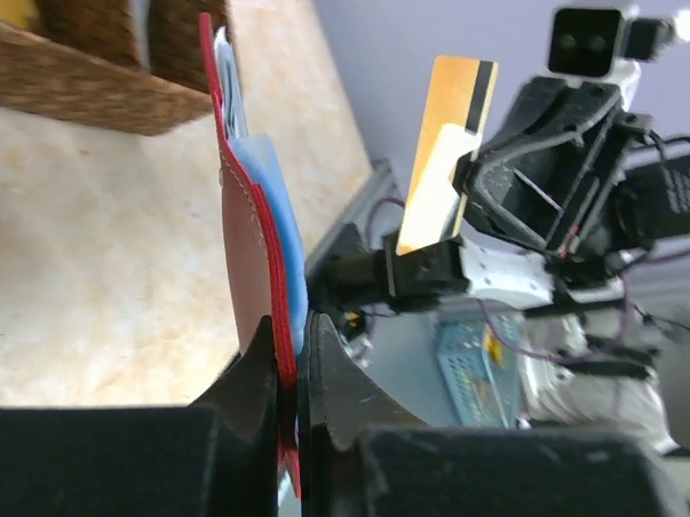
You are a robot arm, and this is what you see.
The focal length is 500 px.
The image puts the spot at pixel 517,283 at a depth of 0.583 m.
The spot at pixel 563,346 is at a depth of 1.394 m.
The camera is separated from the spot at pixel 547,299 by 0.630 m.
The spot at pixel 14,10 appears at a camera distance of 0.268 m.
The camera is separated from the spot at pixel 629,249 by 0.375 m.
Of the spot at pixel 240,405 and the spot at pixel 227,16, the one farther from the camera is the spot at pixel 227,16.
